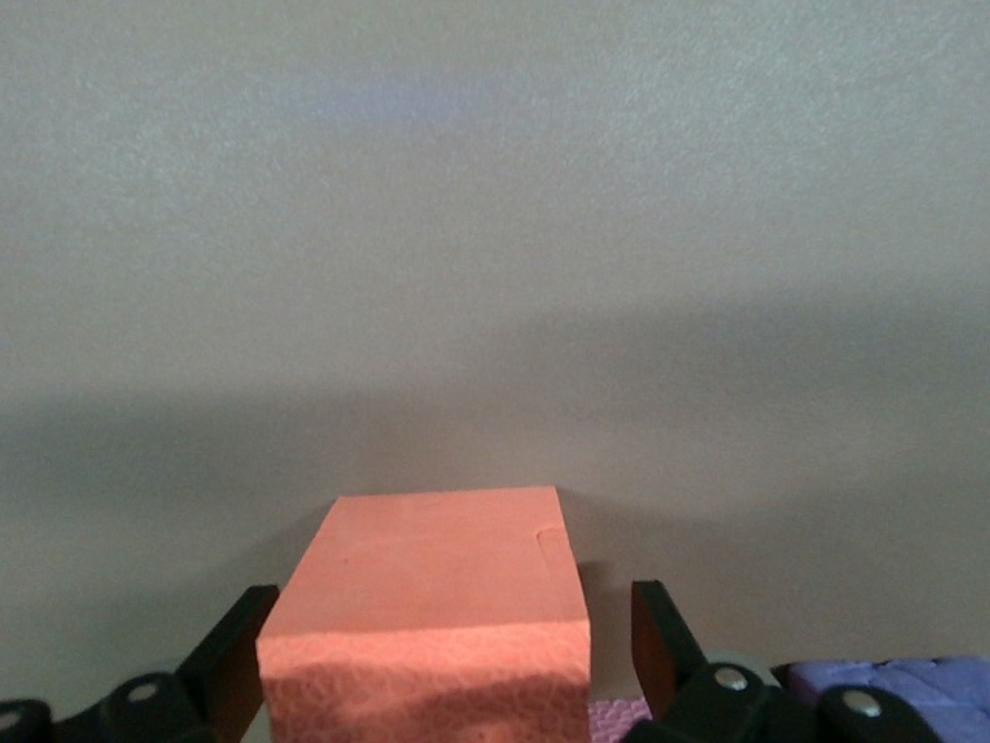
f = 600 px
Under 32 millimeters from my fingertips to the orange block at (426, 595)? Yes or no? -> no
